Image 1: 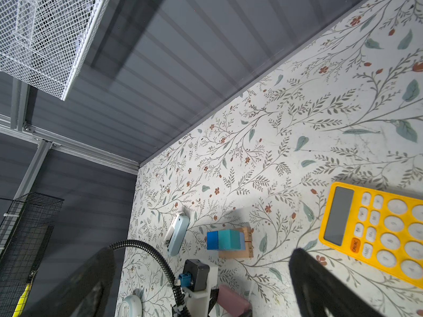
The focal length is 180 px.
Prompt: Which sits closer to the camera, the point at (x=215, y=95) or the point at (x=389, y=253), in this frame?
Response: the point at (x=389, y=253)

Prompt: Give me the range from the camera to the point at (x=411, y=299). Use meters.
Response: 0.209m

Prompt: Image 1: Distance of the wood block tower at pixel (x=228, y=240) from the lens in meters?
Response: 0.321m

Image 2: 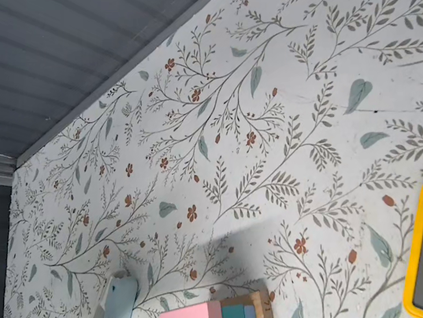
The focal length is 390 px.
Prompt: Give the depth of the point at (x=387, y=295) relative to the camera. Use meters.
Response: 0.287m

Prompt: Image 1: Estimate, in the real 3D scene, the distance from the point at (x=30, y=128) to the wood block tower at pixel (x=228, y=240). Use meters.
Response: 0.811m

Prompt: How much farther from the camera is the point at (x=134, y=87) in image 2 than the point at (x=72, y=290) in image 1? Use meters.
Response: 0.506m

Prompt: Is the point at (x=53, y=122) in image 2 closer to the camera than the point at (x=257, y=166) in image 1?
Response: no

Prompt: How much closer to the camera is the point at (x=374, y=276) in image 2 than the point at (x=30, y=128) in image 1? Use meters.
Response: 0.341m

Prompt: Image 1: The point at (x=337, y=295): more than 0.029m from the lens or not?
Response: yes

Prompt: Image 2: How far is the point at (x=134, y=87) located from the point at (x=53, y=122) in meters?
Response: 0.292m

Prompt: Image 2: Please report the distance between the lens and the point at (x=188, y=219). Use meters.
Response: 0.448m

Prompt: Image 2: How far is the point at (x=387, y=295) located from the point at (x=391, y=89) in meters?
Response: 0.148m

